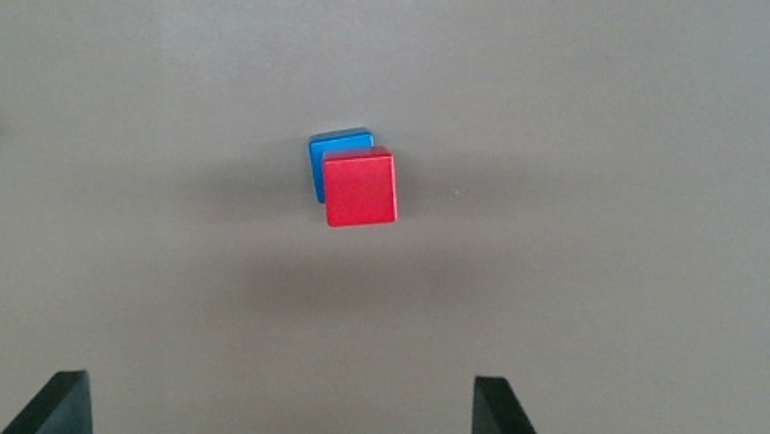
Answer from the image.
width of the red block located at (362,184) - 4.8 centimeters
the blue block located at (343,140) camera range - 50.7 centimeters
camera-to-red block located at (362,184) distance - 45.1 centimeters
